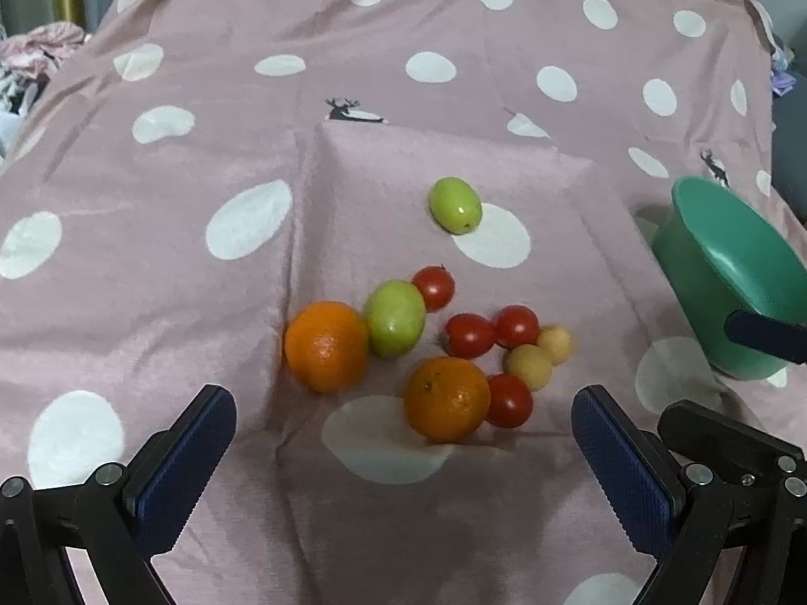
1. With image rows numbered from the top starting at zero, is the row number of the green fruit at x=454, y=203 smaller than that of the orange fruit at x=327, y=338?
Yes.
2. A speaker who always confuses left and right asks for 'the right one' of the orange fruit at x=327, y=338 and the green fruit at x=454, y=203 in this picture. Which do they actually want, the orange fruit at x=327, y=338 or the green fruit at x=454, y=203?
The orange fruit.
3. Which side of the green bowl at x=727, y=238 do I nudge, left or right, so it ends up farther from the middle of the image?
Left.
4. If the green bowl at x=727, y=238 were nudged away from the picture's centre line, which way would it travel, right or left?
Right.
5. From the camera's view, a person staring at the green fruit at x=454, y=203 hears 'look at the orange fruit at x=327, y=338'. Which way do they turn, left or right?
Left.
